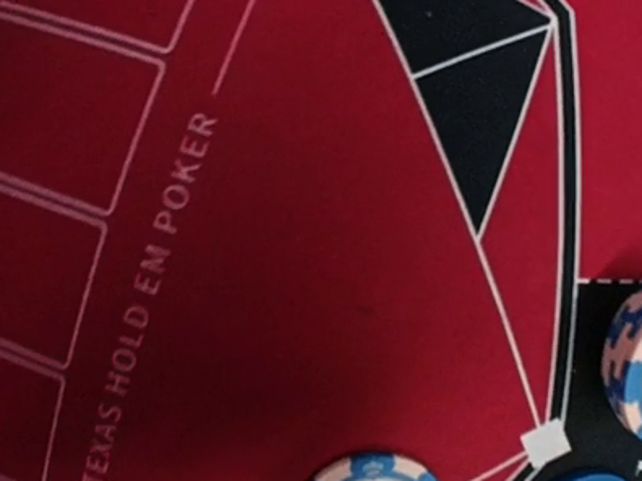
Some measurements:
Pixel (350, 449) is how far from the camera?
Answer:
~5.0 in
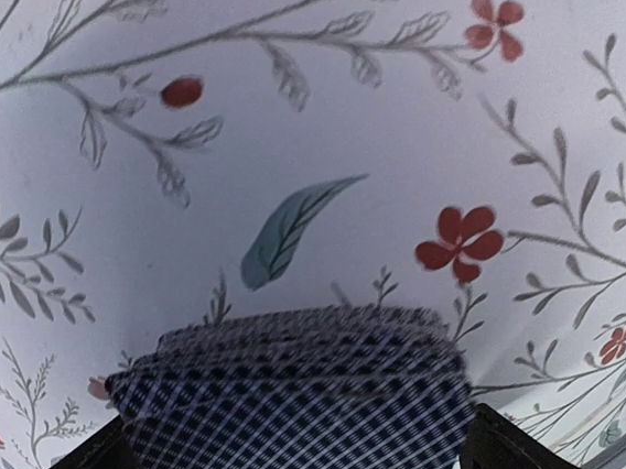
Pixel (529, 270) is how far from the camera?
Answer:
~3.1 in
